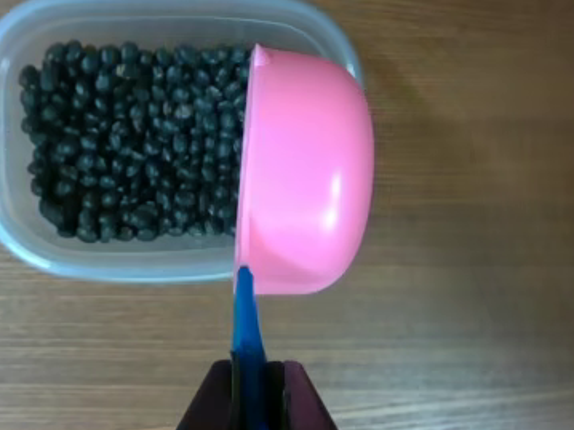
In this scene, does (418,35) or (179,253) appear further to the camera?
(418,35)

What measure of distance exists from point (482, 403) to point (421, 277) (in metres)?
0.092

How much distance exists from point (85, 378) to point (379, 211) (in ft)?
0.627

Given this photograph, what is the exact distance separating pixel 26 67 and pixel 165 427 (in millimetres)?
203

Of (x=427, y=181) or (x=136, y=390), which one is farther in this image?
(x=427, y=181)

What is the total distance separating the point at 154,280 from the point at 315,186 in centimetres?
11.3

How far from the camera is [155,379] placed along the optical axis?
0.949 feet

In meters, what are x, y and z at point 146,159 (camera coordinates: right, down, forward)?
(-0.070, -0.028, 0.253)

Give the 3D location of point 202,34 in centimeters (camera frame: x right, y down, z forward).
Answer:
(-3.9, -8.3, 23.3)

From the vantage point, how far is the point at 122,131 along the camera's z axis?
0.246 metres

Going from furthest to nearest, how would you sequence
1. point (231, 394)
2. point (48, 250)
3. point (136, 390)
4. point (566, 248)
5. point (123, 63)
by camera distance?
1. point (566, 248)
2. point (136, 390)
3. point (123, 63)
4. point (48, 250)
5. point (231, 394)

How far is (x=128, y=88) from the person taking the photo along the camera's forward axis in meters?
0.244

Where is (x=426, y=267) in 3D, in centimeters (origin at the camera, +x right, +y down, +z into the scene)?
(8.4, 3.2, 32.1)

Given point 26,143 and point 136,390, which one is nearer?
point 26,143

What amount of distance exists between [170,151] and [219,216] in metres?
0.043

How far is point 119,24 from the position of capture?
215 millimetres

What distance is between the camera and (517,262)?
0.334 meters

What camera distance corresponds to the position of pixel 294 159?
0.128 m

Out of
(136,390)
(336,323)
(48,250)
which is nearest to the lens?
(48,250)

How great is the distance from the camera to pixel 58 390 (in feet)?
0.912

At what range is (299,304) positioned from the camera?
1.000 feet

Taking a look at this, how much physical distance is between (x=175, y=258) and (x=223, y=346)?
3.78 inches

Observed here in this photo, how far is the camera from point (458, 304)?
1.073ft
